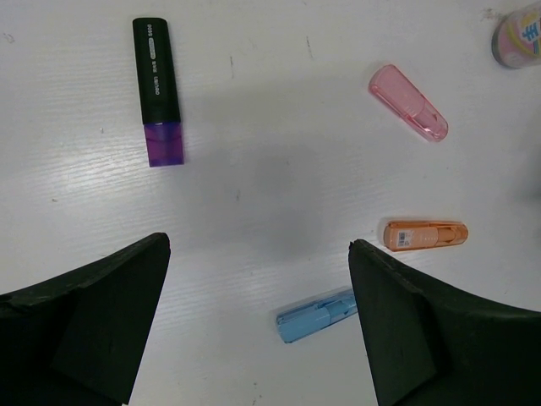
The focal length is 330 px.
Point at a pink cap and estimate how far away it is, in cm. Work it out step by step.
Location: (391, 86)
Edges: (399, 115), (420, 94)
Span in pixels = sqrt((420 - 399)^2 + (115 - 94)^2) = 30 px
Real span ≈ 2.5 cm
Distance from the camera = focal length * real span / span in pixels = 330 * 2.5 / 30 = 27.5 cm
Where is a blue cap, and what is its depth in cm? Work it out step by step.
Location: (299, 321)
Edges: (311, 302), (323, 328)
Span in pixels = sqrt((323 - 311)^2 + (328 - 302)^2) = 29 px
Real span ≈ 2.6 cm
Distance from the camera = focal length * real span / span in pixels = 330 * 2.6 / 29 = 29.6 cm
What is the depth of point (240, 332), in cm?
30.3
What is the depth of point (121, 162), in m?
0.256
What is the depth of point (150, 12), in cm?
24.0
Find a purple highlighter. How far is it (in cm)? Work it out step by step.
Location: (158, 95)
Edges: (148, 17), (167, 165)
Span in pixels = sqrt((167 - 148)^2 + (165 - 17)^2) = 149 px
Real span ≈ 10.4 cm
Distance from the camera = focal length * real span / span in pixels = 330 * 10.4 / 149 = 23.0 cm
